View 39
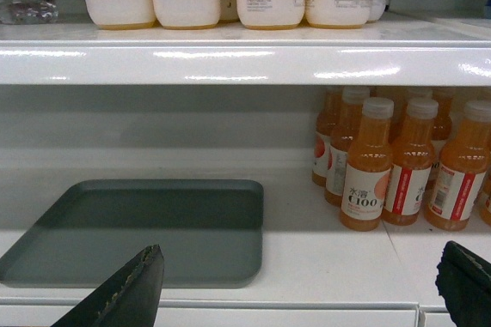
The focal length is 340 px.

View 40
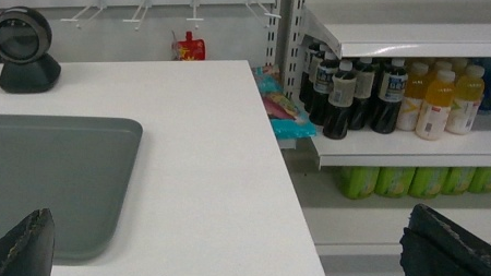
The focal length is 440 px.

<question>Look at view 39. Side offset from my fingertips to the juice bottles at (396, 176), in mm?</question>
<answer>right 174</answer>
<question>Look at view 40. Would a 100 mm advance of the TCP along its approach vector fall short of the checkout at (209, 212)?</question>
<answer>yes</answer>
